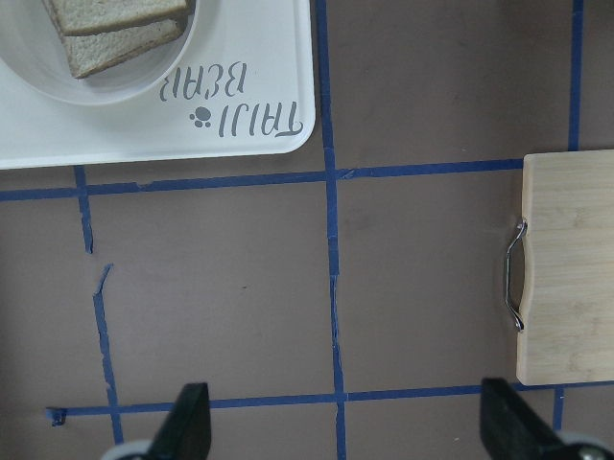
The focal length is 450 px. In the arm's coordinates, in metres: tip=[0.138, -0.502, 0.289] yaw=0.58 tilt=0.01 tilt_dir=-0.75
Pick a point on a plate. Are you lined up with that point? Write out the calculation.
Plate: at (31, 45)
Where the gripper would land: (320, 251)
Error right in the image: about -0.267 m
Error up in the image: about 0.205 m
Image right, in the arm's axes = (cos(yaw), sin(yaw)) = (cos(0.58), sin(0.58)) = (0.836, 0.548)
Image up, in the arm's axes = (-sin(yaw), cos(yaw)) = (-0.548, 0.836)
Move = error right * image right + error up * image up = -0.267 * (0.836, 0.548) + 0.205 * (-0.548, 0.836) = (-0.336, 0.025) m
New position = tip + move = (0.138, -0.502) + (-0.336, 0.025) = (-0.198, -0.477) m
Distance to move = sqrt((-0.336)^2 + 0.025^2) = 0.337 m
Lined up (within 0.02 m)? 0.337 >= 0.02, so no
